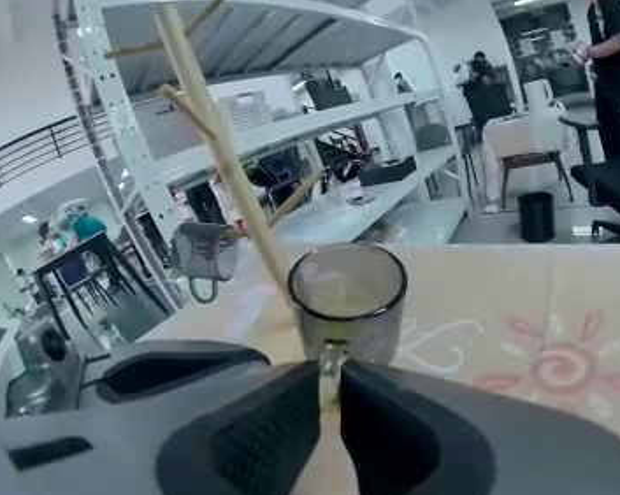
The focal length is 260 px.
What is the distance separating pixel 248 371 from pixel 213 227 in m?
0.151

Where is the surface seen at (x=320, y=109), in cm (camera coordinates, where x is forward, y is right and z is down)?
(94.9, 3.6, -53.4)

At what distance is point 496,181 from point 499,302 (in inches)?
80.62

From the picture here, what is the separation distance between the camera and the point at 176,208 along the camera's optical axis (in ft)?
1.668

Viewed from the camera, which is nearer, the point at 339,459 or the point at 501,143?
the point at 339,459

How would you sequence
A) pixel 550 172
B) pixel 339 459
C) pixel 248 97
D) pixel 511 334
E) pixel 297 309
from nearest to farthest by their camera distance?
pixel 297 309
pixel 339 459
pixel 511 334
pixel 248 97
pixel 550 172

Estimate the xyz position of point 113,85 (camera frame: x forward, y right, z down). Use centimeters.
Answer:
(40.4, -39.1, -31.0)

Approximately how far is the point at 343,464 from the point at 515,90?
5.482 m

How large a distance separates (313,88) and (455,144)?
1305mm

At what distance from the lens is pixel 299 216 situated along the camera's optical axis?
1.285 metres

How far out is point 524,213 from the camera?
4.201 feet

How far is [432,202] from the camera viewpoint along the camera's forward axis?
2.079 m

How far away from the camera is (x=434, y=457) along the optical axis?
0.052 m

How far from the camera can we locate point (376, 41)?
4.353 feet

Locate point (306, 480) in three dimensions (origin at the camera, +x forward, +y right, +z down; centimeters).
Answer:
(13.9, -0.5, 14.8)

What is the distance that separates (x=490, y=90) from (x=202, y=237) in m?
3.700

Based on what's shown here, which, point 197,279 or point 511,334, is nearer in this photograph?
point 511,334

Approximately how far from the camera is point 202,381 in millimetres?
122

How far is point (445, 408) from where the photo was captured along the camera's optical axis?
0.208 ft

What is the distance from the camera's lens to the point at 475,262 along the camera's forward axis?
0.261 metres

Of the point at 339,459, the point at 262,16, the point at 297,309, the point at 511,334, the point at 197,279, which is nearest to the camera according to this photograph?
the point at 297,309

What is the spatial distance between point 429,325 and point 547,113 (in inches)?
80.16

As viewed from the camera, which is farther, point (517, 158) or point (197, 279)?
point (517, 158)
